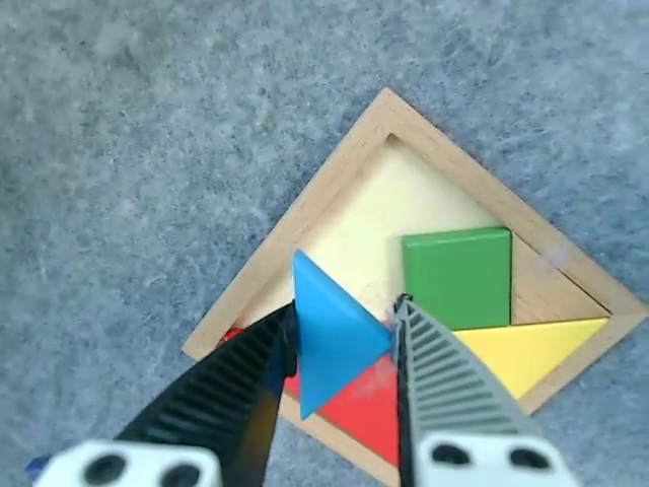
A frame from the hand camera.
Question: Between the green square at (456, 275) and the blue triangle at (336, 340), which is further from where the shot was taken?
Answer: the green square

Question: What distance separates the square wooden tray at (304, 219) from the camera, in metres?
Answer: 0.155 m

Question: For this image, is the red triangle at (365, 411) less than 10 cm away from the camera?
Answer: no

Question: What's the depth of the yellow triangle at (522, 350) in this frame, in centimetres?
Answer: 16.5 cm

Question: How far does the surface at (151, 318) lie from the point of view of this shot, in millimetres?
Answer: 181 mm

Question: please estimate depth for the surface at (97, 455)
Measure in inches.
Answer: 2.9 in

